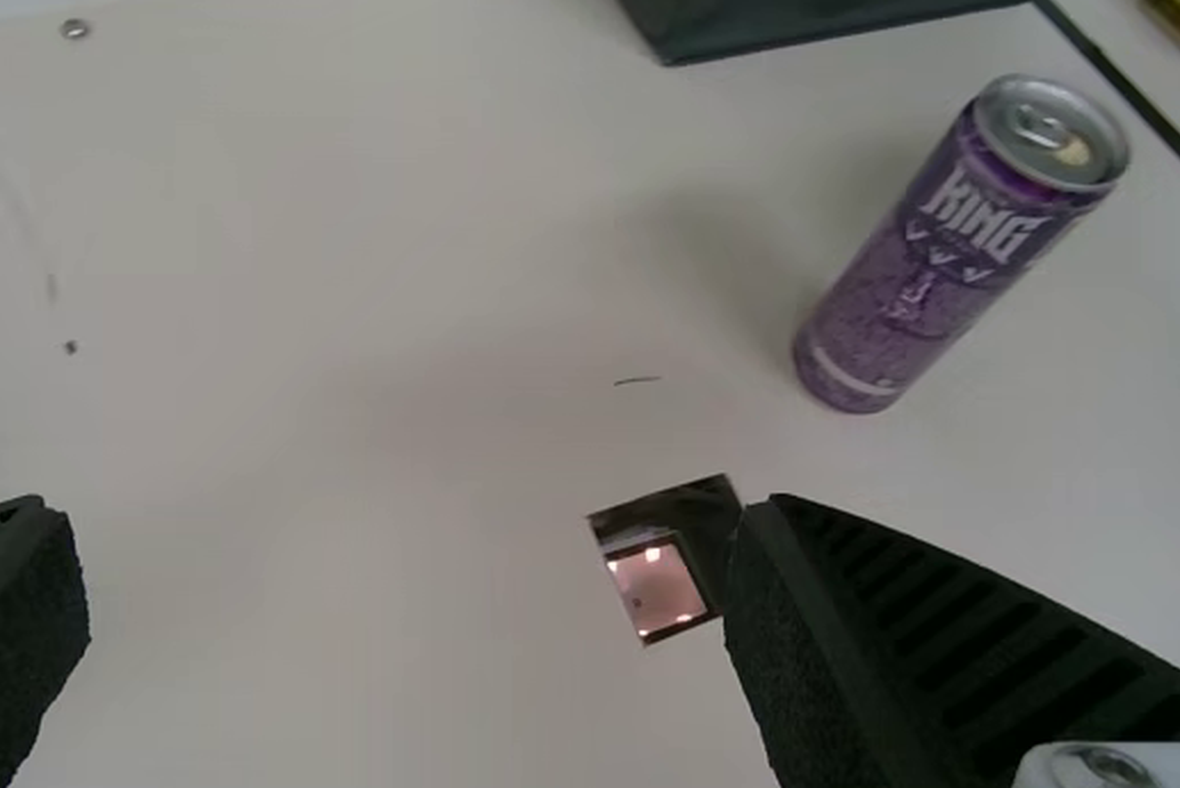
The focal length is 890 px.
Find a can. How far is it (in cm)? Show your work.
Pixel: (959, 250)
Edges: (804, 383), (1088, 99)
Size in the image = √((1088 − 804)² + (383 − 99)²) = 402 px
Actual size ≈ 15.6 cm
Distance from the camera = focal length × actual size / size in the image = 890 × 15.6 / 402 = 34.5 cm
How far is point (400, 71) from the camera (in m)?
0.49
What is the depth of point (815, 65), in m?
0.54
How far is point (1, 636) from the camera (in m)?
0.10
